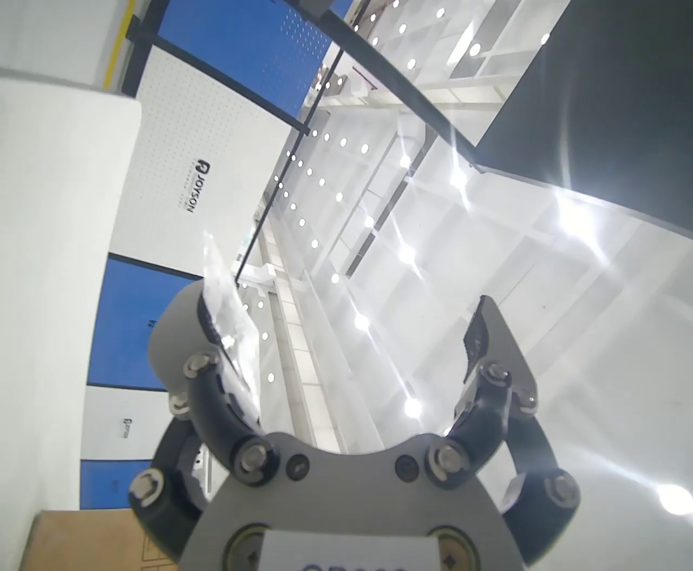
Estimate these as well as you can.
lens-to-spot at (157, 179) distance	177.5 cm.
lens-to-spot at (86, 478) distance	288.2 cm.
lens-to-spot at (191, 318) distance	8.7 cm.
